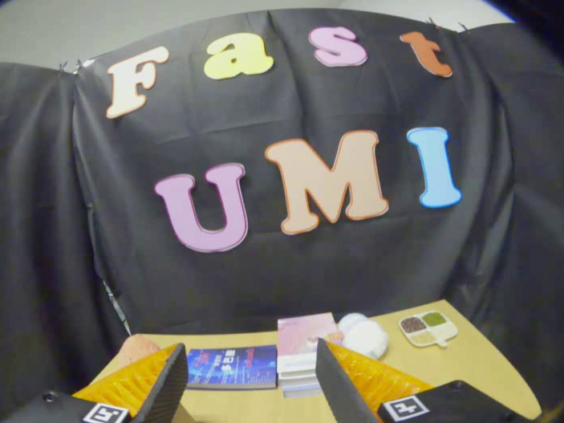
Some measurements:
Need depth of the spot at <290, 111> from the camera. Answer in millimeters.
roughly 825 millimeters

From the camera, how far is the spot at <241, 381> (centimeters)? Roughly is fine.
roughly 50 centimeters

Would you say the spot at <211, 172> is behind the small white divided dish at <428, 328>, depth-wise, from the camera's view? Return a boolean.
true

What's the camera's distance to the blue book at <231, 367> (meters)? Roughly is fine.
roughly 0.56 meters

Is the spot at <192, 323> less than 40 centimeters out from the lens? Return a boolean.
false

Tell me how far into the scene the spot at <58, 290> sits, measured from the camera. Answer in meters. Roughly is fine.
roughly 0.61 meters

